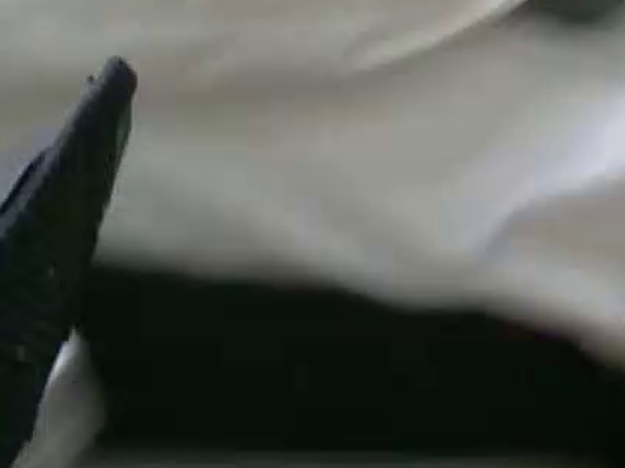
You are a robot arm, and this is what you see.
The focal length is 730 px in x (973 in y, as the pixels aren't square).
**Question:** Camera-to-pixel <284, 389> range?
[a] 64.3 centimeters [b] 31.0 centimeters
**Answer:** [a] 64.3 centimeters

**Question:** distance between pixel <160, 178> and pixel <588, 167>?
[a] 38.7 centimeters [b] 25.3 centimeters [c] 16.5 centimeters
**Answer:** [a] 38.7 centimeters

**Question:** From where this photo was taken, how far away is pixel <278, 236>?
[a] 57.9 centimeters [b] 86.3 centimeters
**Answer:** [a] 57.9 centimeters

